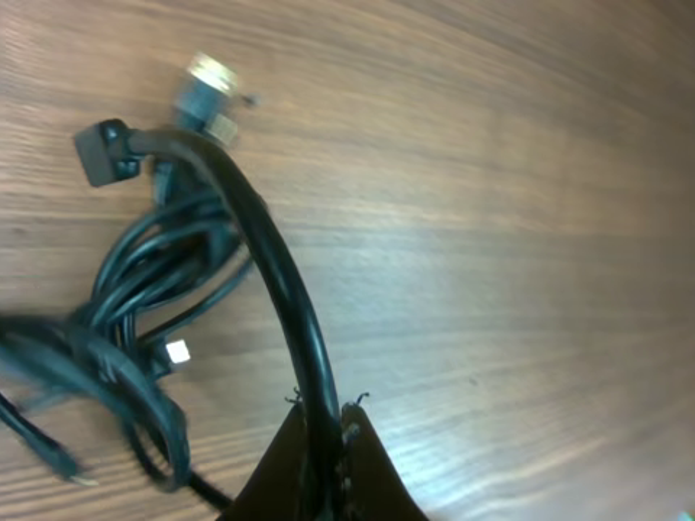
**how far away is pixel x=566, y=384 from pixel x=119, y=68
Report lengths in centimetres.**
approximately 47.5 cm

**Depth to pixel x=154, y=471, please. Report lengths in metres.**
approximately 0.249 m

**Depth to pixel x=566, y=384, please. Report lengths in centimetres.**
approximately 48.2 cm

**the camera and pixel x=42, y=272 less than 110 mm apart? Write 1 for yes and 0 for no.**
0

